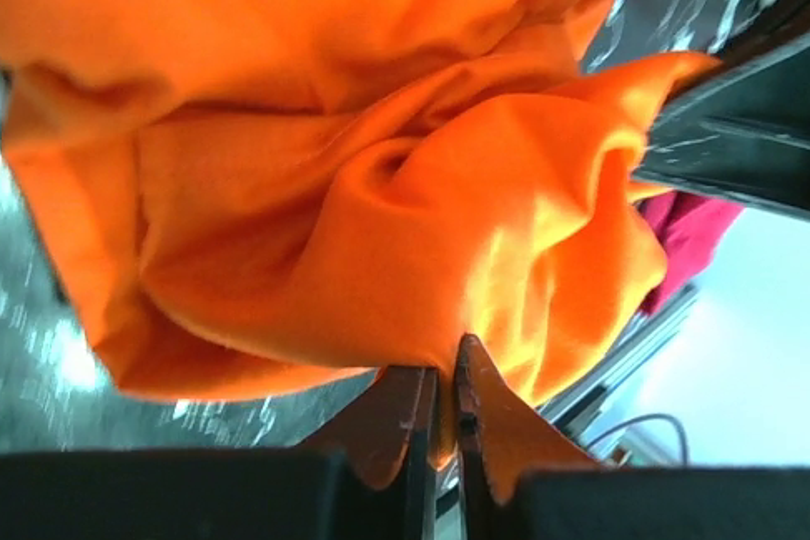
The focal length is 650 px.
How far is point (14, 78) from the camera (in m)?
0.137
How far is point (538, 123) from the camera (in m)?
0.179
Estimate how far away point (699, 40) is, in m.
0.390
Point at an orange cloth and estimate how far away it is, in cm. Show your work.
Location: (311, 147)
Opposite edges: (7, 124), (649, 124)
Size in the image = 649 - 7 = 642 px
Physical size ≈ 16.8 cm
Distance = focal length * physical size / size in the image = 650 * 16.8 / 642 = 17.0 cm
